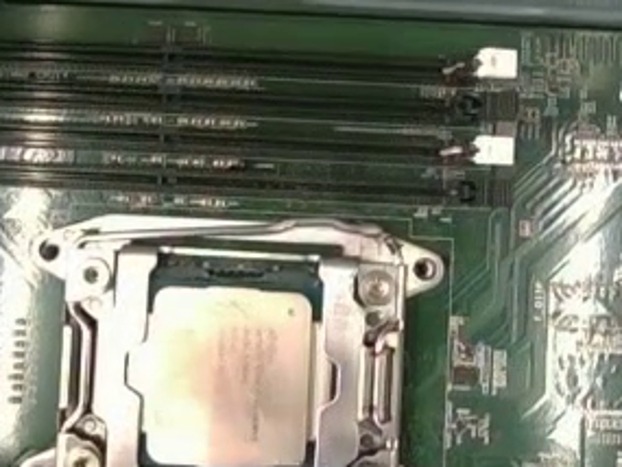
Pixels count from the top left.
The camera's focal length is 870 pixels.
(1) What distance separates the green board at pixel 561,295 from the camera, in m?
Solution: 0.222 meters
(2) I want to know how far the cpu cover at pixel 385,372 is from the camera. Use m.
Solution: 0.213 meters
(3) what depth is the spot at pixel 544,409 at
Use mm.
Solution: 222 millimeters
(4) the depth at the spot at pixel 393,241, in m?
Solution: 0.216 meters
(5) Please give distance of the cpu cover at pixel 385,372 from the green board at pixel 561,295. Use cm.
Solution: 4.9 centimeters
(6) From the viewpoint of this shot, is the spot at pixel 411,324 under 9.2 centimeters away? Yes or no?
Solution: No
